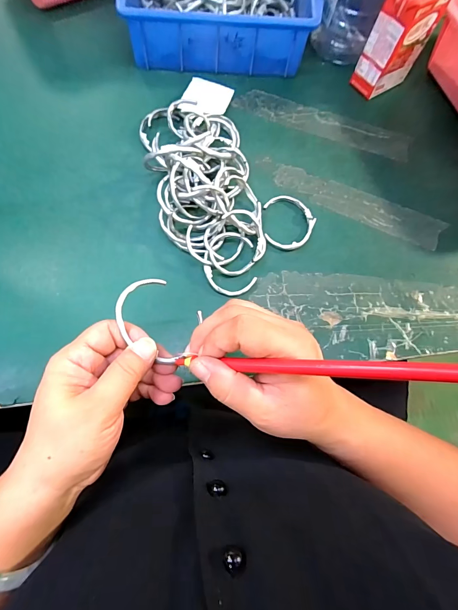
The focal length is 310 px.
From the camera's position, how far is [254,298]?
0.330m

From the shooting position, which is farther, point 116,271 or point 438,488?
point 116,271

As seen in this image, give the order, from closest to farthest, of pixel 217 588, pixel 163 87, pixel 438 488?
pixel 217 588, pixel 438 488, pixel 163 87

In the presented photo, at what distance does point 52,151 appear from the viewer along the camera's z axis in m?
0.361

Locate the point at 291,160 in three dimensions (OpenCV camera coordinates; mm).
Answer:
(76, -180, 388)

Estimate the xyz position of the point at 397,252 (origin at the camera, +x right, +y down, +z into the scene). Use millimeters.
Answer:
(187, -60, 362)

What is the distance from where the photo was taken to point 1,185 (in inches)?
13.45

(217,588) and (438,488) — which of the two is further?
(438,488)

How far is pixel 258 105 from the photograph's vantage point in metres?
0.412

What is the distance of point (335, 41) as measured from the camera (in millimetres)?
441

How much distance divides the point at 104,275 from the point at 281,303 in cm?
18.8

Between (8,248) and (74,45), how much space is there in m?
0.324

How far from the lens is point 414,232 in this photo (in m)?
0.370

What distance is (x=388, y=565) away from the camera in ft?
0.527

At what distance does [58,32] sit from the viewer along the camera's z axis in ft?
1.400

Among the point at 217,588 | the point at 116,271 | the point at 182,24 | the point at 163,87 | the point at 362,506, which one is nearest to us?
the point at 217,588

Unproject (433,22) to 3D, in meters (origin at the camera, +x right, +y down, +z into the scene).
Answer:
(0.233, -0.324, 0.364)

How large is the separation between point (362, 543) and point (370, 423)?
81mm

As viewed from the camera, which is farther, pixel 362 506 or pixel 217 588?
pixel 362 506

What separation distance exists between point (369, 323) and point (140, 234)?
26.2 cm

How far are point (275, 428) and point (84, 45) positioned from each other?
1.809ft

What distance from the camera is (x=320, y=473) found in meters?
0.218

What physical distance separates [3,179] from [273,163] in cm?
31.7
